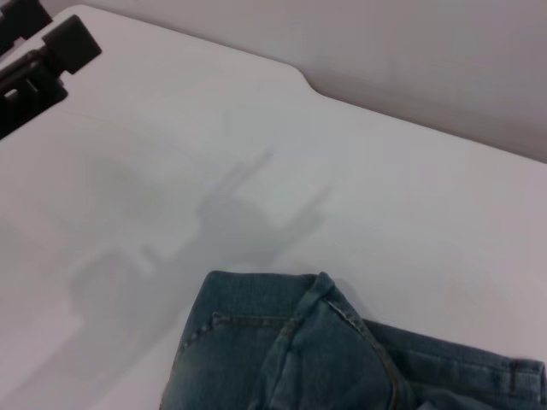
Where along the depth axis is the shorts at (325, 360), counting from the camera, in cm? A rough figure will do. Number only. 32
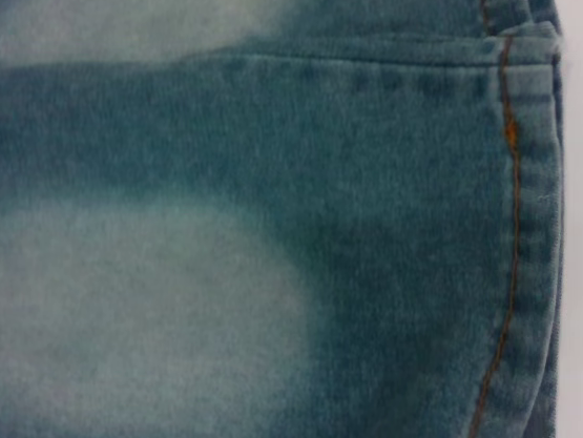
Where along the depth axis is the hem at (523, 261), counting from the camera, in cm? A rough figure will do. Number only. 21
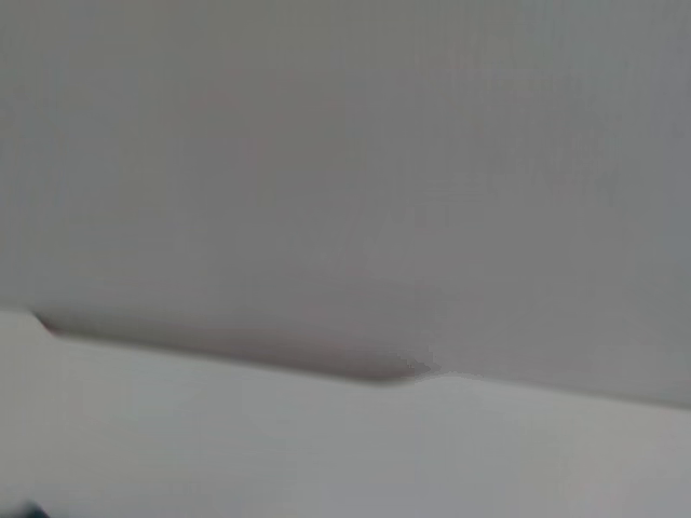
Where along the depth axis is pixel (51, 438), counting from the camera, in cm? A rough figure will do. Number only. 50
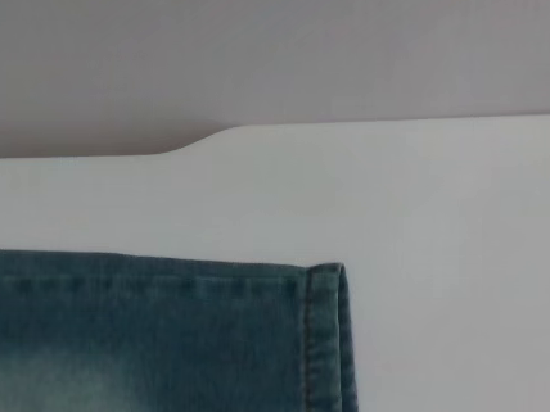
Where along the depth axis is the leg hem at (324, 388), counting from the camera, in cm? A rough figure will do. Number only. 36
